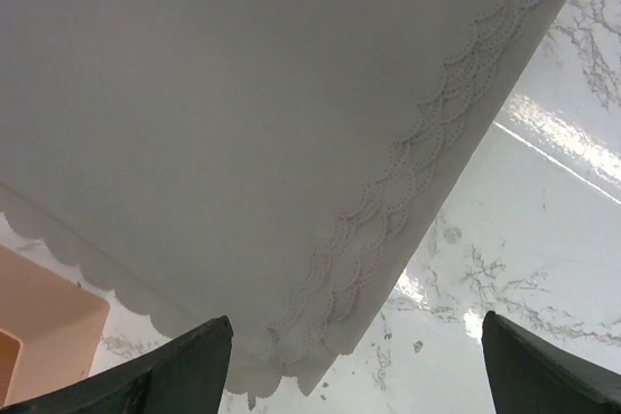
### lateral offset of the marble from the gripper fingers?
154 millimetres right.

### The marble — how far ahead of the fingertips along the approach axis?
About 142 millimetres.

